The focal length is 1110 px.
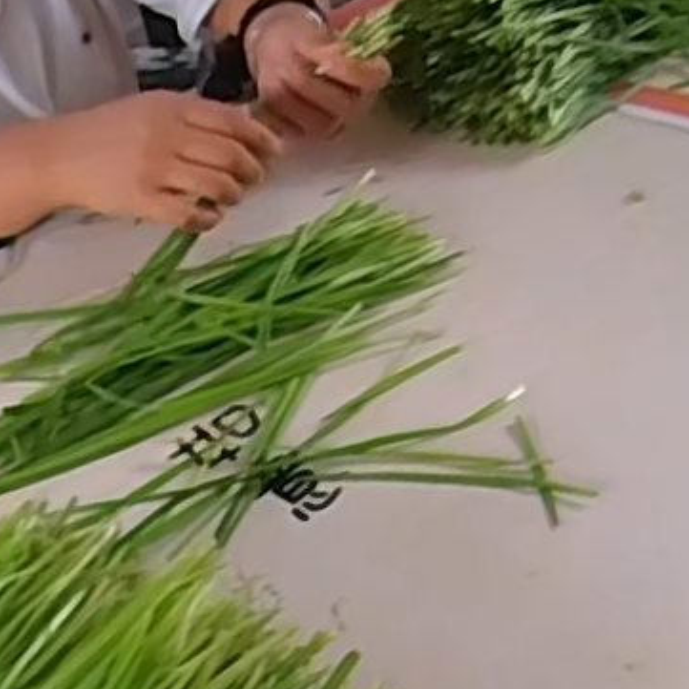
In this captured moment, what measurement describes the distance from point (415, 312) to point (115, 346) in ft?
0.570

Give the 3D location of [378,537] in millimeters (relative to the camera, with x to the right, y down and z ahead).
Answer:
(16, 91, 518)

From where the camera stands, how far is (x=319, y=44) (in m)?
0.748

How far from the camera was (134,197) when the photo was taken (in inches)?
26.11

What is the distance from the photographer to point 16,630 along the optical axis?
1.416 feet

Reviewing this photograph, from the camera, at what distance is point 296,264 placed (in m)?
0.666

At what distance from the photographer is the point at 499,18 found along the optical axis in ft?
2.584

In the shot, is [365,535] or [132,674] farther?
[365,535]

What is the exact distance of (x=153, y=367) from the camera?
617mm

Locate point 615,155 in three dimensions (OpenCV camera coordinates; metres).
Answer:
(0.184, -0.128, 0.754)

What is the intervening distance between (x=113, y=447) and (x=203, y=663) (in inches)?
8.65

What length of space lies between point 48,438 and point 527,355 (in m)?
0.259

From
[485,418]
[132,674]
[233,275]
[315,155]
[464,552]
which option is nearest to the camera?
[132,674]

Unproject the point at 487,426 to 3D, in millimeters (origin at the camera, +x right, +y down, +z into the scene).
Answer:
(73, 42, 561)

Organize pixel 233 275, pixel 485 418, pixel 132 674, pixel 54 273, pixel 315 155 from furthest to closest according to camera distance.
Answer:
pixel 315 155
pixel 54 273
pixel 233 275
pixel 485 418
pixel 132 674

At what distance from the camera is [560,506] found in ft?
1.682

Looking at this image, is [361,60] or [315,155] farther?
[315,155]

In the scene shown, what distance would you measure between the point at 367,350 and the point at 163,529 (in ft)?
0.525

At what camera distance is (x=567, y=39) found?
0.796 meters

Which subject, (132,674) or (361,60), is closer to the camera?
(132,674)

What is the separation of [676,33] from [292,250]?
1.271ft

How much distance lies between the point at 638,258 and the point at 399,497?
228 millimetres

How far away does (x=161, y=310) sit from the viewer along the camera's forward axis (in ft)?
2.145
